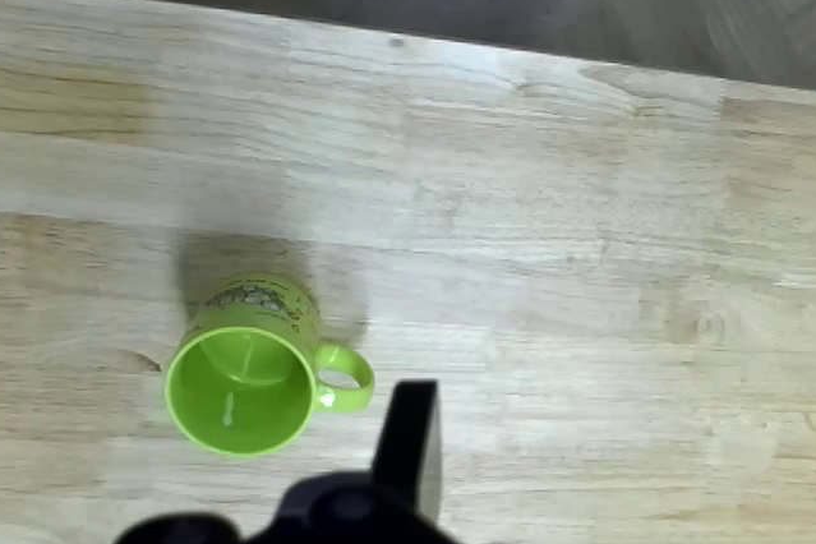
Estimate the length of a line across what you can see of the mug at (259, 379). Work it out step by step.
Real size ≈ 9.4 cm
Edge pixels: (201, 309), (302, 429)
Size in pixels = √((302 − 201)² + (429 − 309)²) = 157 px
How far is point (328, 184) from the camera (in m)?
0.604
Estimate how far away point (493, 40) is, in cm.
126.4
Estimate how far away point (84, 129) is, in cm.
56.9
